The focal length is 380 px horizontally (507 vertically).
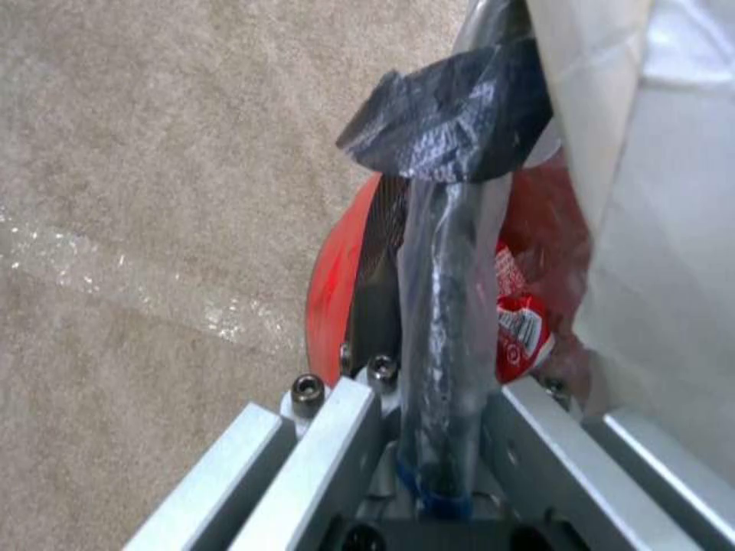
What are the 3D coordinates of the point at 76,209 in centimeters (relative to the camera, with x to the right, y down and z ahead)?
(-30.5, -5.1, 39.5)

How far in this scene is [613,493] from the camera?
0.07m

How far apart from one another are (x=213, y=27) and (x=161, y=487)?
0.44 metres

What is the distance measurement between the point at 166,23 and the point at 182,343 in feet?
1.09

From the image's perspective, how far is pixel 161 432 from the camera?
36.1cm

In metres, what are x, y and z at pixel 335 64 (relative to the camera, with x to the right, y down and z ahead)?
(-0.045, -0.239, 0.572)

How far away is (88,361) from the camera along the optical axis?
1.172 feet

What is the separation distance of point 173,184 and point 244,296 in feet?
0.43

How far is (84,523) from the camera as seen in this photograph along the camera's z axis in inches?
12.73

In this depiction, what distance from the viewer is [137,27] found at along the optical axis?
48.2 cm

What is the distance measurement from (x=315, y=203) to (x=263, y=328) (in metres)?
0.14

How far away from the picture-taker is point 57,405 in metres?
0.34

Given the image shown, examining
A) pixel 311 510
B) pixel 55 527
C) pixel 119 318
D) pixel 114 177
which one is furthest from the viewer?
pixel 114 177

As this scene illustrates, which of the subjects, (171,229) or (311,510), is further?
(171,229)

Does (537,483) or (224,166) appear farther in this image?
(224,166)

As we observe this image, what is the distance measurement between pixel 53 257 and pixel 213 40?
0.941 feet

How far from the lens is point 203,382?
0.39 metres

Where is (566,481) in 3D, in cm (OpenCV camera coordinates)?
(3.9, 3.0, 7.1)

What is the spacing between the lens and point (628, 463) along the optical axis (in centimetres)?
7.6

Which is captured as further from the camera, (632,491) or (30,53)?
(30,53)

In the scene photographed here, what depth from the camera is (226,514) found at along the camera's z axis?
0.07 metres

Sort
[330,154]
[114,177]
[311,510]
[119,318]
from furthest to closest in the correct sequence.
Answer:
[330,154] → [114,177] → [119,318] → [311,510]

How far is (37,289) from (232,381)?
0.20 meters
